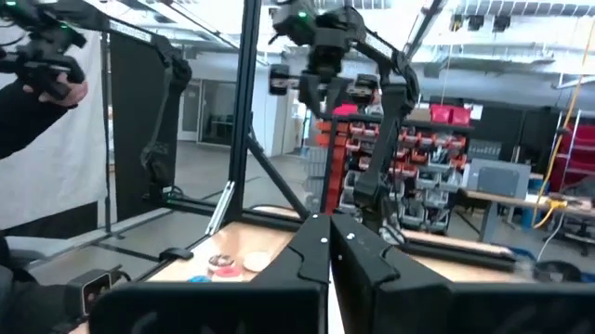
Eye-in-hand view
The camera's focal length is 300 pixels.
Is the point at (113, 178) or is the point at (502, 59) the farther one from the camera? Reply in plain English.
The point at (502, 59) is further.
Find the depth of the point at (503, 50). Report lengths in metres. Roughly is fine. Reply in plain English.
Roughly 3.7 m from the viewpoint.
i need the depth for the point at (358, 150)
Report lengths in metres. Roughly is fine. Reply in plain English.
Somewhere near 2.4 m.
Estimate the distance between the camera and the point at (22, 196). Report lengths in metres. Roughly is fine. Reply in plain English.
I'd say 2.0 m.
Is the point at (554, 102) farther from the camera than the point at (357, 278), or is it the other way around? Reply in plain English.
The point at (554, 102) is the farther one.
